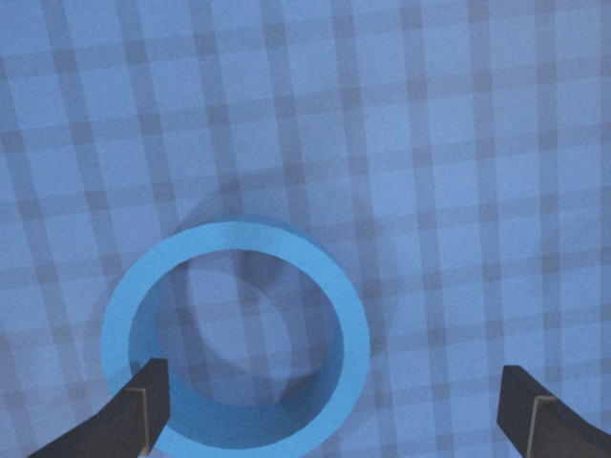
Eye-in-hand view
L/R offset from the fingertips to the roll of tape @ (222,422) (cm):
4.3 to the left
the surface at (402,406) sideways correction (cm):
3.4 to the right
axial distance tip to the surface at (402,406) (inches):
1.6
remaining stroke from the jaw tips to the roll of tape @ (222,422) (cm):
2.6
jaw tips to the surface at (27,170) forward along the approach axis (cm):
3.5
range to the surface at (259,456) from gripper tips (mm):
47
